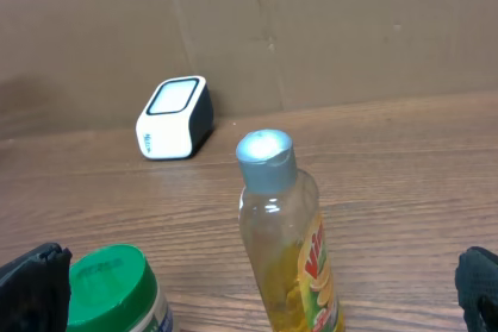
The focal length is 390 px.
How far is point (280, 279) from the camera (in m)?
0.222
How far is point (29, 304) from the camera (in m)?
0.079
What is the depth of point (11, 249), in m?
0.454
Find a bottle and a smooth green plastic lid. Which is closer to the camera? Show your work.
Bottle: at (280, 215), depth ≈ 21.0 cm
Smooth green plastic lid: at (113, 283), depth ≈ 25.1 cm
Compare the depths: 21.0 < 25.1
Closer: bottle
